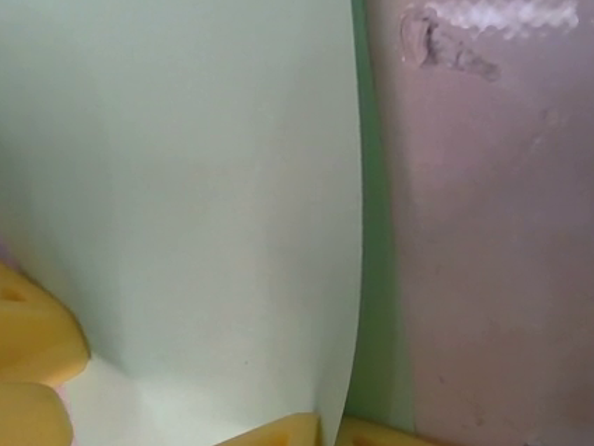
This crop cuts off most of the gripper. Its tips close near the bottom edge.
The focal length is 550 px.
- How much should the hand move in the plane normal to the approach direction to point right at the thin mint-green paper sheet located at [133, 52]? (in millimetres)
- 28mm to the left, 61mm up
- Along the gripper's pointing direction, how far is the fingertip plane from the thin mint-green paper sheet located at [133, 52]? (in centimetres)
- 1.6cm
